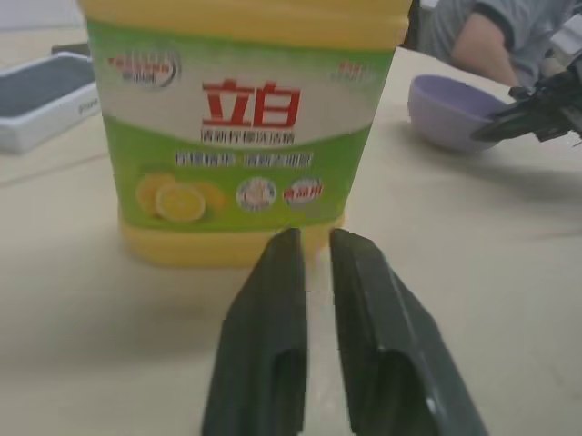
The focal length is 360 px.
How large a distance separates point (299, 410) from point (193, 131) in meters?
0.123

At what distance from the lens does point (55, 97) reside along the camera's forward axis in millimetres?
282

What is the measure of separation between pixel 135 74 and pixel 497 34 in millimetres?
1007

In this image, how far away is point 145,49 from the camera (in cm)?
13.2

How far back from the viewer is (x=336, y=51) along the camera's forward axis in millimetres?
141

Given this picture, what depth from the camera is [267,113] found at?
0.154m

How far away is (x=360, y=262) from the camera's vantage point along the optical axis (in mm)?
74

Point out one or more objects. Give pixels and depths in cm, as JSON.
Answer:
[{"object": "yellow bottle", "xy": [240, 118], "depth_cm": 15.3}]

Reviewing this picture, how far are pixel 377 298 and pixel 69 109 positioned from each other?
310 mm

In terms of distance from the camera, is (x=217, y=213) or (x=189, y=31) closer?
(x=189, y=31)

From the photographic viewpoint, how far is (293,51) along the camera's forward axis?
0.138m

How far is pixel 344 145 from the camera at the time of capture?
6.80 inches

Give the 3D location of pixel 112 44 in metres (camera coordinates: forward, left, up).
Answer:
(0.131, 0.065, 0.064)

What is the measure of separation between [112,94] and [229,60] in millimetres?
49

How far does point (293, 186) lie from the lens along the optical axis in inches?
7.10

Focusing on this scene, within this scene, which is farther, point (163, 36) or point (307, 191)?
point (307, 191)

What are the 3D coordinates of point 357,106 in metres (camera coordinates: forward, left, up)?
(0.161, -0.031, 0.051)
